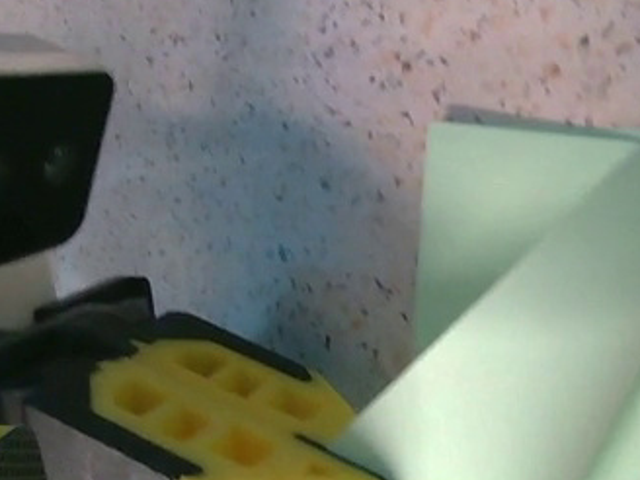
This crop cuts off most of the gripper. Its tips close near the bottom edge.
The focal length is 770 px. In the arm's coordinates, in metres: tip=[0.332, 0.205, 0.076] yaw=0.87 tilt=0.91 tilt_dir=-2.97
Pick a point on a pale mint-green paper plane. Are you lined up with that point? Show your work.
Pale mint-green paper plane: at (605, 270)
Where the gripper would land if lowered straight down: (584, 401)
Error right in the image ≈ 0.005 m
Error up in the image ≈ 0.022 m
Image right, in the arm's axes = (cos(yaw), sin(yaw)) = (cos(0.87), sin(0.87)) = (0.645, 0.764)
Image up, in the arm's axes = (-sin(yaw), cos(yaw)) = (-0.764, 0.645)
Move = error right × image right + error up × image up = 0.005 × (0.645, 0.764) + 0.022 × (-0.764, 0.645) = (-0.014, 0.018) m
Goal = tip + move = (0.332, 0.205) + (-0.014, 0.018) = (0.318, 0.223) m
Length of the move = √((-0.014)² + 0.018²) = 0.023 m
Lined up (within 0.02 m)? 0.023 ≥ 0.02, so no
